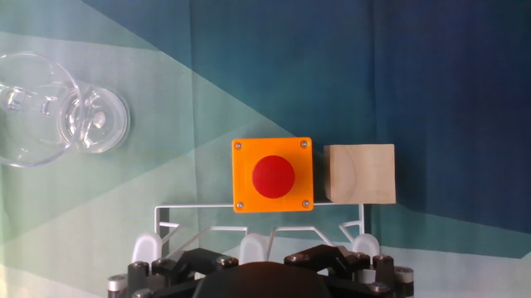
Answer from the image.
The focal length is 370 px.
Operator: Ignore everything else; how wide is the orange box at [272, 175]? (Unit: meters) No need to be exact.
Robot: Around 0.08 m across.
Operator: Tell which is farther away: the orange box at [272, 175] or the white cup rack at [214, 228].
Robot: The white cup rack is the more distant one.
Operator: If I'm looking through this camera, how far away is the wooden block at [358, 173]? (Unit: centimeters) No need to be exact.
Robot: The wooden block at [358, 173] sits about 37 cm away.
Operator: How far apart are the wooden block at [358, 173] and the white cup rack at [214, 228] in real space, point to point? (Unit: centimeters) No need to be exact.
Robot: About 17 cm apart.
